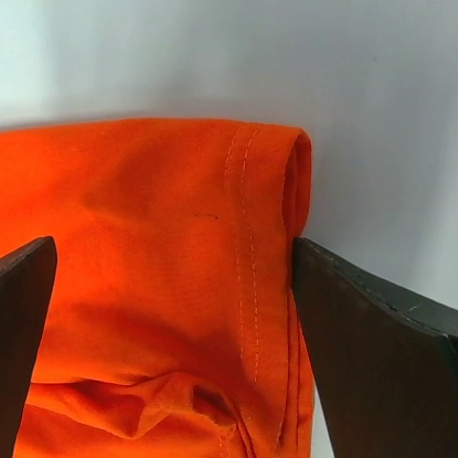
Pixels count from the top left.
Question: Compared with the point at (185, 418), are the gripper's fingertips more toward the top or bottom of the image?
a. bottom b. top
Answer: b. top

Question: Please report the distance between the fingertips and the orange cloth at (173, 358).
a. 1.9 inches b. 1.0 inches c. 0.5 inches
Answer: a. 1.9 inches

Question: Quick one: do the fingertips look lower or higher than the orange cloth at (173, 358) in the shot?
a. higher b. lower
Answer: a. higher

